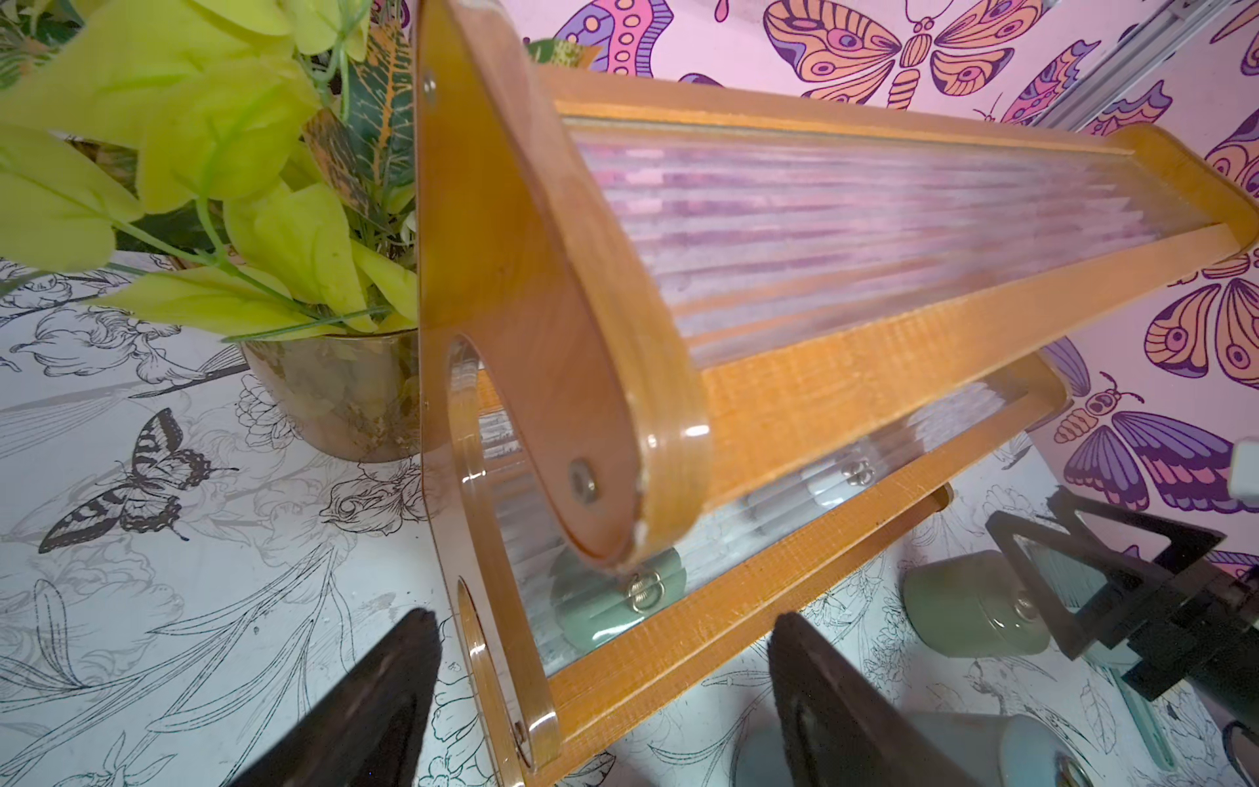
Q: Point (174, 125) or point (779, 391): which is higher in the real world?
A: point (779, 391)
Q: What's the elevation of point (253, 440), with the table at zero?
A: 0.0 inches
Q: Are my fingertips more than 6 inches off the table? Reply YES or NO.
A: YES
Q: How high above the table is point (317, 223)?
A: 8.3 inches
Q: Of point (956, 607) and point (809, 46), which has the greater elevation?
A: point (809, 46)
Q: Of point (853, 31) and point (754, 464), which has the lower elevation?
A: point (853, 31)
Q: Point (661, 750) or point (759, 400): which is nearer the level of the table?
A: point (661, 750)
